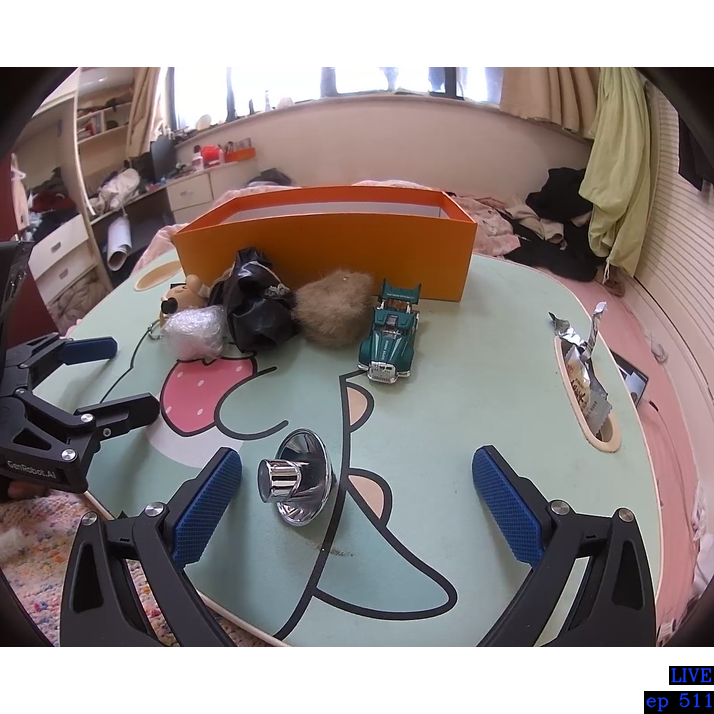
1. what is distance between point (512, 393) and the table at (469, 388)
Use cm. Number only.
2.9
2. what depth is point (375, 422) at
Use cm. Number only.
13.7
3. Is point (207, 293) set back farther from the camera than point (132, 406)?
Yes.
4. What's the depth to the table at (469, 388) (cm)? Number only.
15.2
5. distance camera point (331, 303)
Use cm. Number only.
15.7
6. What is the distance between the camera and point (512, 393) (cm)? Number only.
14.6
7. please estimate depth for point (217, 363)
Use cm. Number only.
16.4
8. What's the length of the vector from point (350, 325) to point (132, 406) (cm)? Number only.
13.1
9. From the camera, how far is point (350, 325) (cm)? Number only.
15.7
